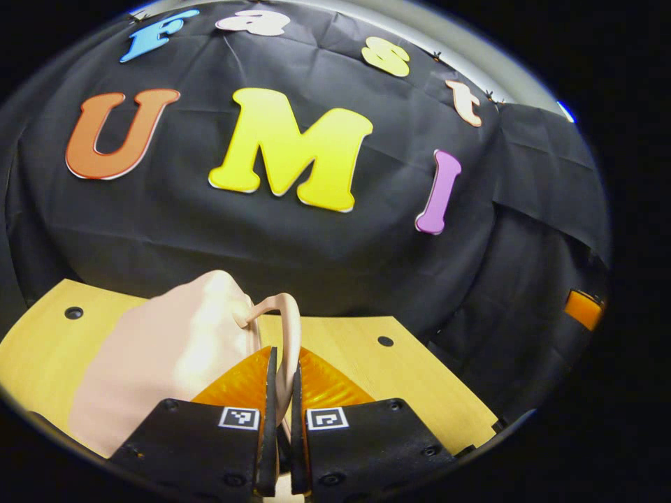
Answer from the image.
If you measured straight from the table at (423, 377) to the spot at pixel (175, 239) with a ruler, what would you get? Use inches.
29 inches or so.

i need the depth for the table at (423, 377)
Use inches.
Estimated at 19 inches.

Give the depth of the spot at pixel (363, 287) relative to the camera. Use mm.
Around 633 millimetres.

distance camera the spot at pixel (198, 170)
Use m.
It's about 0.37 metres away.

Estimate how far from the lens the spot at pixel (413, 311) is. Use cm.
Its depth is about 78 centimetres.

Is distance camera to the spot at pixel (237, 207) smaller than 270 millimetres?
No

